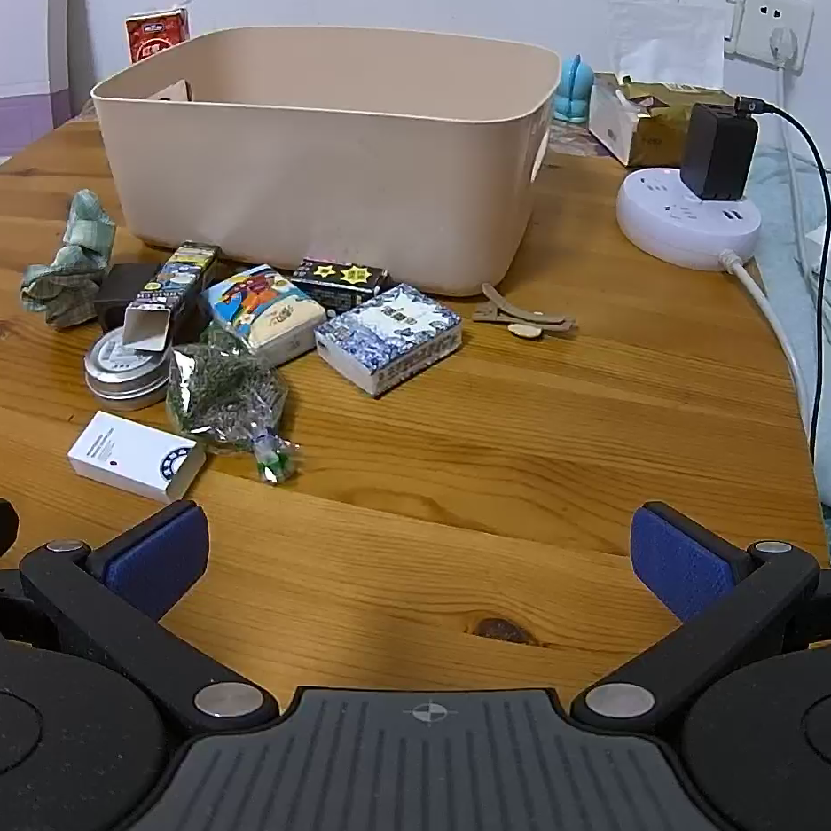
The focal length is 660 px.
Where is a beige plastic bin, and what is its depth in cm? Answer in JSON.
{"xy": [329, 157], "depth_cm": 33.9}
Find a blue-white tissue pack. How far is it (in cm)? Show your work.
Location: (391, 339)
Edge pixels: (335, 369), (442, 305)
Apparent size = √((442 − 335)² + (369 − 305)²) = 125 px
True size ≈ 6.5 cm
Distance from the camera = focal length × true size / apparent size = 660 × 6.5 / 125 = 34.3 cm
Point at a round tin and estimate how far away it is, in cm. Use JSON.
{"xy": [125, 370], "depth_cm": 31.0}
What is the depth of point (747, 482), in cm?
29.0
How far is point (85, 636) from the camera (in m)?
0.066
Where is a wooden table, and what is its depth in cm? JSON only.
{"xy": [524, 423], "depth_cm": 31.9}
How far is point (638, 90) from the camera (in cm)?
55.1
